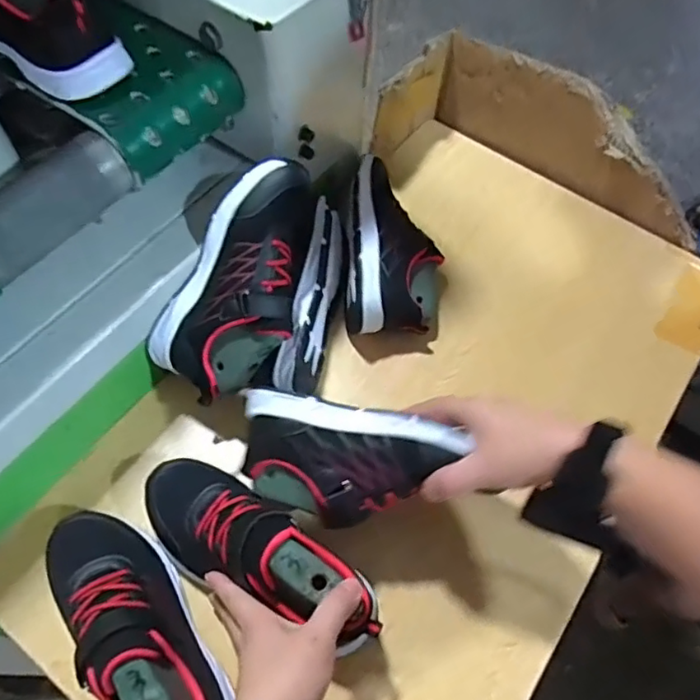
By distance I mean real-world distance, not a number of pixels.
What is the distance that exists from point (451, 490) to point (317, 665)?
0.160m

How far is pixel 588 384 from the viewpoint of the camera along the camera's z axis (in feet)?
2.113

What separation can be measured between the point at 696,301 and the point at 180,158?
0.635 m

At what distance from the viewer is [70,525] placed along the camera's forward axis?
1.700ft

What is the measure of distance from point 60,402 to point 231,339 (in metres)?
0.162

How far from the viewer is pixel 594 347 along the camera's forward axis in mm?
686

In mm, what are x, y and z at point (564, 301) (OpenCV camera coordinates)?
(266, -61, 726)

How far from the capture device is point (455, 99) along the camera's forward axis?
0.834 metres

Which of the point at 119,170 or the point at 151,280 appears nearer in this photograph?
the point at 119,170

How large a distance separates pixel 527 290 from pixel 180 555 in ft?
1.648

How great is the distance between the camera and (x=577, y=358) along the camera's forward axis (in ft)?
2.208

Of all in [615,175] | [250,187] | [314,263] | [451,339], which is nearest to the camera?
[250,187]

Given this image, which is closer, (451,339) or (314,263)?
(314,263)

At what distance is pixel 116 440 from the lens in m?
0.617

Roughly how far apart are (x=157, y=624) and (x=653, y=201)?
745 millimetres

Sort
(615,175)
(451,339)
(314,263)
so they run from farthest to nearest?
(615,175) > (451,339) > (314,263)

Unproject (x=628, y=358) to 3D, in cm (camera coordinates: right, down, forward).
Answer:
(31.9, 1.0, 67.0)

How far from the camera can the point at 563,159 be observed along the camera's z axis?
801 mm

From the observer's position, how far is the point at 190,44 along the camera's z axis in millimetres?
542

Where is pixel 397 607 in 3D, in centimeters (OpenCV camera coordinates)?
(4.4, 23.7, 53.9)

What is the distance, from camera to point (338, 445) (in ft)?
1.634

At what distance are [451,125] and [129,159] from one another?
1.729 feet
